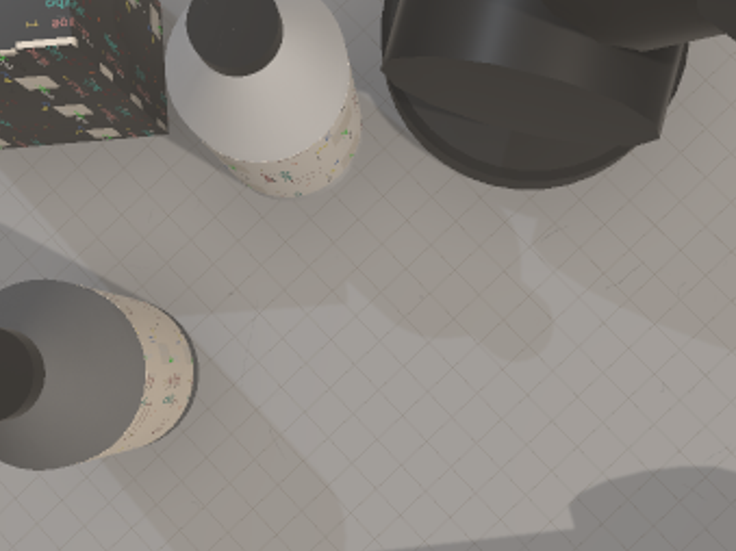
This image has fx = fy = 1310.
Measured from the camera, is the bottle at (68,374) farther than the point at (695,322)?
nope
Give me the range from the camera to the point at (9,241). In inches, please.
23.8 inches
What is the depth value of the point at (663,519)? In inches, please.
23.0 inches
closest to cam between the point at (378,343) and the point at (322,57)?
the point at (322,57)
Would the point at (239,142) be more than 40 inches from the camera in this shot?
nope
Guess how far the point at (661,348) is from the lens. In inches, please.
23.2 inches
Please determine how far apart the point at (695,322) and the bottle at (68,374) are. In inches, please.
11.4 inches
